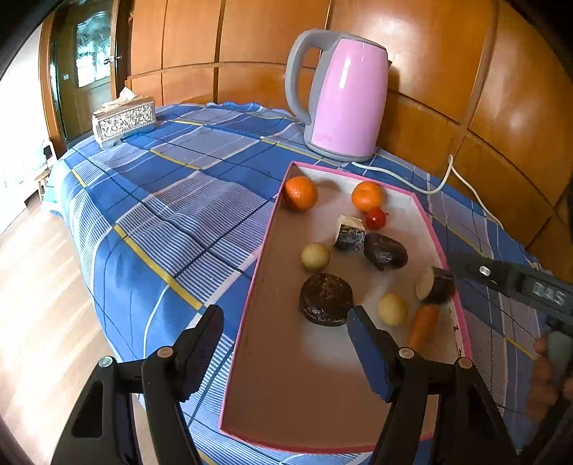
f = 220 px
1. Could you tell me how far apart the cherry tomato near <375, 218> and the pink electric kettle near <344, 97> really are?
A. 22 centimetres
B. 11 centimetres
A
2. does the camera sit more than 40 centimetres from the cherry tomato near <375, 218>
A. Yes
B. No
B
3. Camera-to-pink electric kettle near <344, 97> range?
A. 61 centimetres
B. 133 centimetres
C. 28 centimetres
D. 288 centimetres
C
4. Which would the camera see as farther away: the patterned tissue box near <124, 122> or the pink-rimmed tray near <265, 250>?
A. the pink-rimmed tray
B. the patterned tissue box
B
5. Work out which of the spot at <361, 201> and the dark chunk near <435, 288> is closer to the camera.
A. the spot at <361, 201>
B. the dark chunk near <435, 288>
B
